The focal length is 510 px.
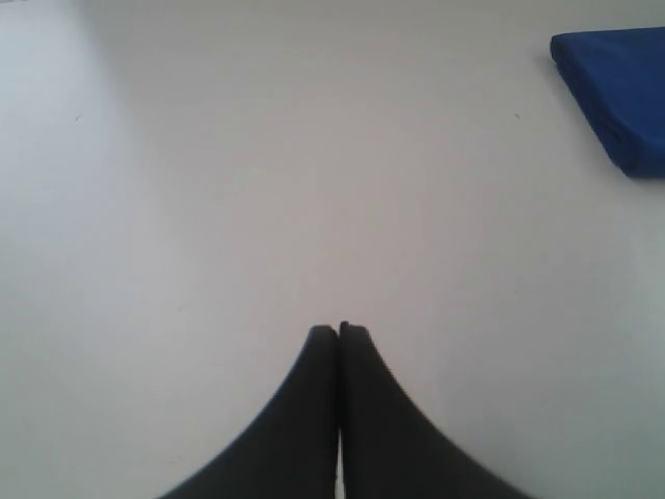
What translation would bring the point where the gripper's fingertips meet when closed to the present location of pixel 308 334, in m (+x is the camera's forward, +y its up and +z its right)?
(0.140, -0.023, -0.013)

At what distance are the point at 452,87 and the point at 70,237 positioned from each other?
0.310 m

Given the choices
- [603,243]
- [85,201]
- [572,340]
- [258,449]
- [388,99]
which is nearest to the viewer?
[258,449]

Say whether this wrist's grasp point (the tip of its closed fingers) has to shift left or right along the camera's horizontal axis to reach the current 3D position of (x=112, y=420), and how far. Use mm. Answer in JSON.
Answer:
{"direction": "left", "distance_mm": 101}

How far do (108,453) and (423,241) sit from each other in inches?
7.54

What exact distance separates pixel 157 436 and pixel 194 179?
0.185 m

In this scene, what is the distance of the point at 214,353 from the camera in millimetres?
256

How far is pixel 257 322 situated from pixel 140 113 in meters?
0.254

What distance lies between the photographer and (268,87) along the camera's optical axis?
1.492 ft

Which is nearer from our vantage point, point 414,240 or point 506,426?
point 506,426

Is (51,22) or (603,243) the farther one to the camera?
(51,22)

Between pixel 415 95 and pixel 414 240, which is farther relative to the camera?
pixel 415 95

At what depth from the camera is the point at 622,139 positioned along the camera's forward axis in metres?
0.336

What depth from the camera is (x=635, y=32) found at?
433 millimetres

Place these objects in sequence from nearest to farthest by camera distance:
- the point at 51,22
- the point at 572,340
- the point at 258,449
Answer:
the point at 258,449, the point at 572,340, the point at 51,22

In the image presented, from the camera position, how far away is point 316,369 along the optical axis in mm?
94

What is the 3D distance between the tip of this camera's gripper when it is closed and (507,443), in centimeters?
13.0

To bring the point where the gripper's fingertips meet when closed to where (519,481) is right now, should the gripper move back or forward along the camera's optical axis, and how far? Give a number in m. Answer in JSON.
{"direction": "forward", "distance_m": 0.083}

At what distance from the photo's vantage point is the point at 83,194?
359 millimetres

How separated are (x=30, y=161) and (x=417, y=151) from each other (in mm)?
292

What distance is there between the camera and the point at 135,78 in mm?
486

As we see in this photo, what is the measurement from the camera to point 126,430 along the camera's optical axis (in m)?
0.231

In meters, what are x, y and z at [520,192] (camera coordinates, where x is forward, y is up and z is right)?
(0.325, 0.021, 0.120)

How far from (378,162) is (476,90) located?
124 millimetres

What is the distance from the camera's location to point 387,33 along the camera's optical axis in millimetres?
516

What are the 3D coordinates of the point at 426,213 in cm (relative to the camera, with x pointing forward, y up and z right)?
(31.7, 0.8, 6.0)

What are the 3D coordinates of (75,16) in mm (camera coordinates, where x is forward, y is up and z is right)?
(616, 251, -304)
